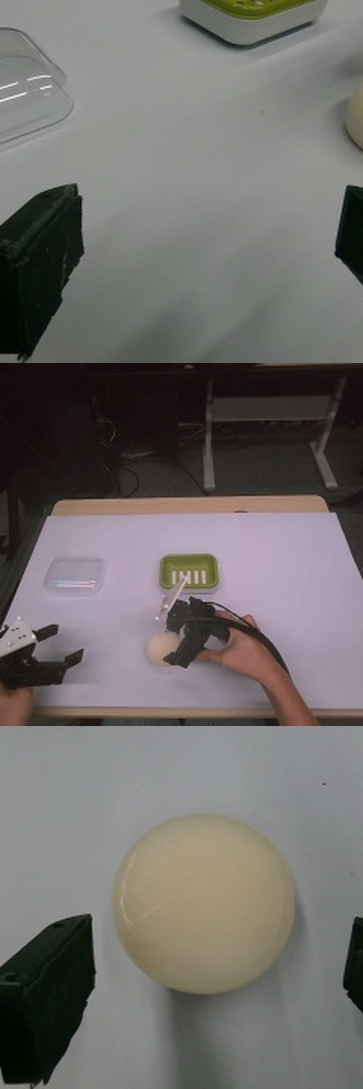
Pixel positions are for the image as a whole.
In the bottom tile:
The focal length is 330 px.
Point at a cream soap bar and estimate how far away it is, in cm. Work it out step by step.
Pixel: (205, 902)
Opposite edges: (112, 903), (294, 903)
Apparent span = 294 − 112 = 182 px
Physical span ≈ 6.2 cm
Distance = focal length × physical span ÷ apparent span = 330 × 6.2 ÷ 182 = 11.2 cm
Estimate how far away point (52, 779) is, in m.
0.165
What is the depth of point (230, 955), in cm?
10.4
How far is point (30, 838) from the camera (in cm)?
15.9
